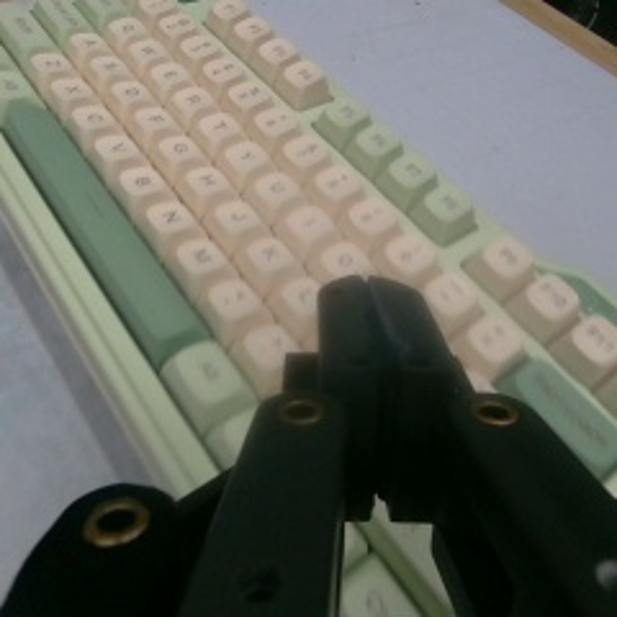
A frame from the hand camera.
Going by the picture alone, is the keyboard seen at (201, 181) up or down from the green space bar? One word. Up
Is the gripper opening of 0.7 cm too narrow to fit around the green space bar? Answer yes or no. Yes
